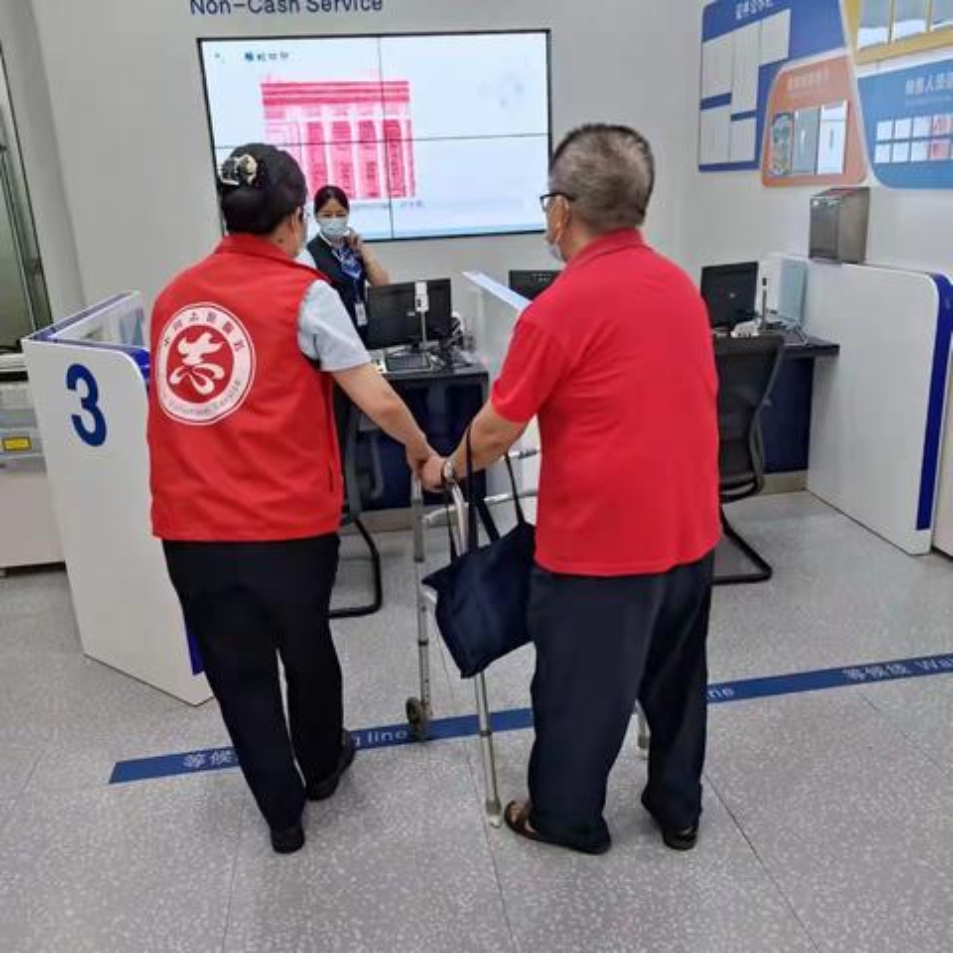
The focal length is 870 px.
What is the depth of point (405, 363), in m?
3.707
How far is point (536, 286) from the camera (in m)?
4.059
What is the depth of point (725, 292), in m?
3.803
